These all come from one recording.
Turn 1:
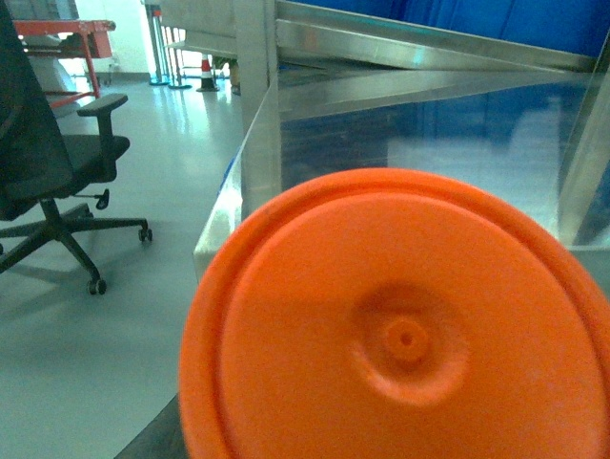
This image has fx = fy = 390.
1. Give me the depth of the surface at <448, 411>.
approx. 2.5 in
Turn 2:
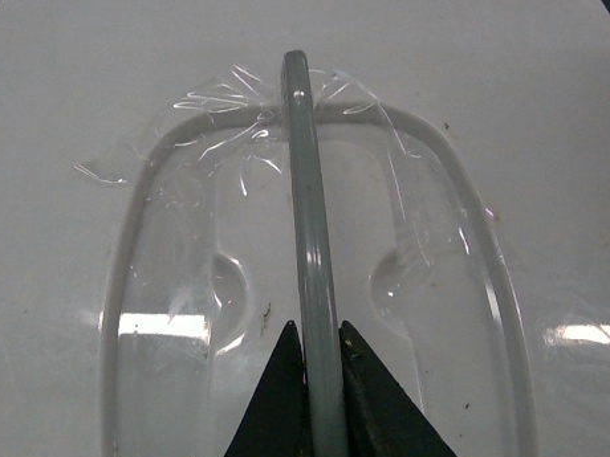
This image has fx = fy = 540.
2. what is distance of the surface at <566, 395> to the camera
approx. 4.7 in
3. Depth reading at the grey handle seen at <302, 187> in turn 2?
approx. 3.8 in
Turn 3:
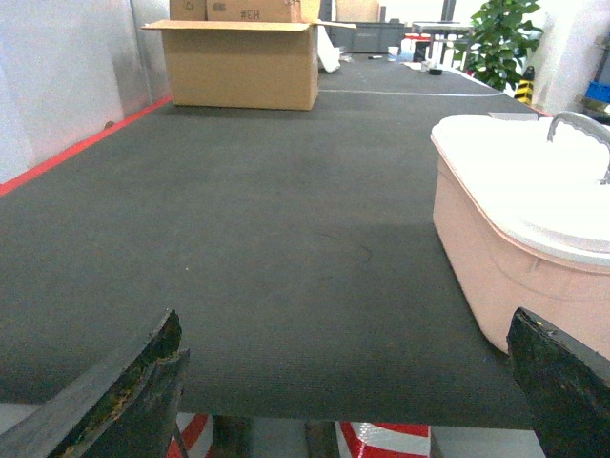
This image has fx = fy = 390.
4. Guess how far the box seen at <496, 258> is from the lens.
approx. 13.1 in
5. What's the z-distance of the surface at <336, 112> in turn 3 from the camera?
approx. 47.9 in
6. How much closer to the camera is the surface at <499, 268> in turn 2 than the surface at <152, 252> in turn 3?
15.1 in
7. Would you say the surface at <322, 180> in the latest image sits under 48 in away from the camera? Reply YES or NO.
YES
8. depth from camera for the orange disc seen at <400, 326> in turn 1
approx. 2.7 in
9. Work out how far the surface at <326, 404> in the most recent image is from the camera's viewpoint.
approx. 14.1 in
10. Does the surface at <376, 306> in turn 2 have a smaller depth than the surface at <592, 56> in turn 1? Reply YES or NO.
YES
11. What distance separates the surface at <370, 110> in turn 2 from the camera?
approx. 6.4 in
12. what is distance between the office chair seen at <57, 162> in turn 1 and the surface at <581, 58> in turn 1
approx. 54.3 in
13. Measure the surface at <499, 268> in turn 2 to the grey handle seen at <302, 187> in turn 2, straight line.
approx. 2.5 in
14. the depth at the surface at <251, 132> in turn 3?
approx. 40.0 in
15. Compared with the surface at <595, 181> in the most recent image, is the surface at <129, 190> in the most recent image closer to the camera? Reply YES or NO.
NO
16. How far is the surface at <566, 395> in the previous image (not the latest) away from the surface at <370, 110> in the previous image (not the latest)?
approx. 3.6 in
